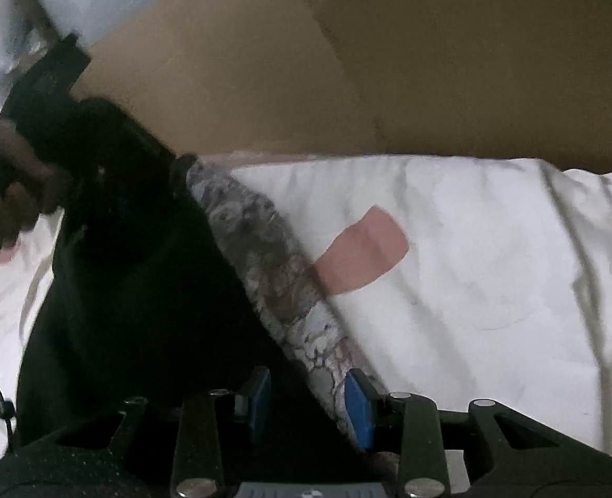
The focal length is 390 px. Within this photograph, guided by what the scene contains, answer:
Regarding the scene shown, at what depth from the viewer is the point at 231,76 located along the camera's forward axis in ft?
1.201

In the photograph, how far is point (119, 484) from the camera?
0.174 ft

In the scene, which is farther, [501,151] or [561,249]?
[501,151]

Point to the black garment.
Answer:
(136, 297)

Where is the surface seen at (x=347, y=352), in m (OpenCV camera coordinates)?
(0.021, 0.053, 0.193)

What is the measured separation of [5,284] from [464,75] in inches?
25.26

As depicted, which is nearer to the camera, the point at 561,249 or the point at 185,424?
the point at 185,424

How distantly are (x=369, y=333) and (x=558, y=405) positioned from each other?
0.351ft

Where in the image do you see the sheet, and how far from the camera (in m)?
(501, 254), 0.195 m

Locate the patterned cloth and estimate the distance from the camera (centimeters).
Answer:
(265, 254), 26.8 centimeters

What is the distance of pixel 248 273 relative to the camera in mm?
260

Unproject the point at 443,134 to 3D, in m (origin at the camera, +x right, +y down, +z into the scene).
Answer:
(0.105, -0.091, 0.278)

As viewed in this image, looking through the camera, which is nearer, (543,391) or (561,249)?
(543,391)

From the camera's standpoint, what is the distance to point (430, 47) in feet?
0.731

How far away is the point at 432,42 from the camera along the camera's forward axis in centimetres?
21.9

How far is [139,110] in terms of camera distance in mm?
543

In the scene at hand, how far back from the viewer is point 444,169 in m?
0.265

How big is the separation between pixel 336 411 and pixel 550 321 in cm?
11.3

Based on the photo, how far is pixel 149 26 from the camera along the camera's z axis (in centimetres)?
37.6

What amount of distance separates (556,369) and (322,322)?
0.416ft
